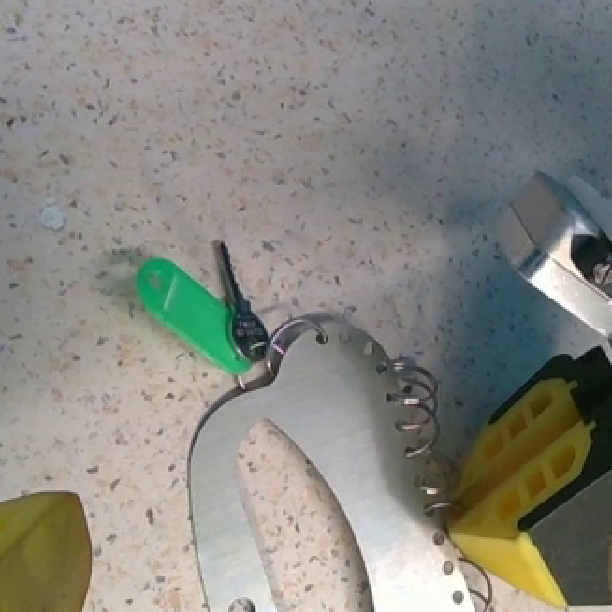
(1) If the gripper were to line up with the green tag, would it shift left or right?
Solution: left
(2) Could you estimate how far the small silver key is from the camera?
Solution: 23.9 cm
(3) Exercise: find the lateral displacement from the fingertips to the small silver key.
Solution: 3.3 cm to the left
